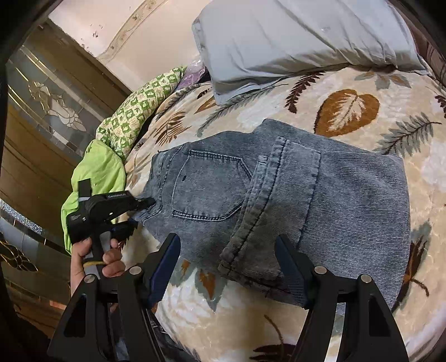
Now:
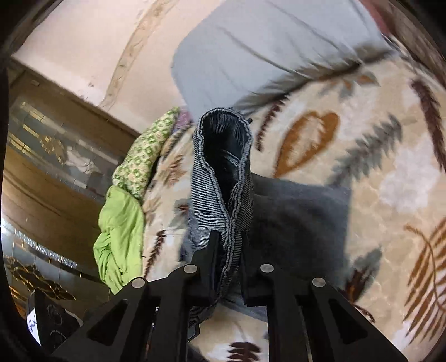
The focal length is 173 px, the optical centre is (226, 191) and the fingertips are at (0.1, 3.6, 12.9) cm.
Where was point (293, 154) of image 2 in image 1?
[333, 120]
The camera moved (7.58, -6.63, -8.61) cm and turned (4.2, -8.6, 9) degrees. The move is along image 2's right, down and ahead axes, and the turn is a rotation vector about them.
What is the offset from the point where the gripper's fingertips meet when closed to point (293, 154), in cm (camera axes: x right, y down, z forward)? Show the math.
Match in image 1: (333, 120)
Lens distortion: too large to triangulate
Depth ≈ 30.2 cm
Right of the camera ≈ 12.5 cm
Down from the camera ≈ -6.9 cm
Offset = (right, down, depth) − fingertips = (12.5, -6.9, 30.2) − (0.1, 3.6, 12.9) = (12.4, -10.5, 17.3) cm
Between the fingers? no
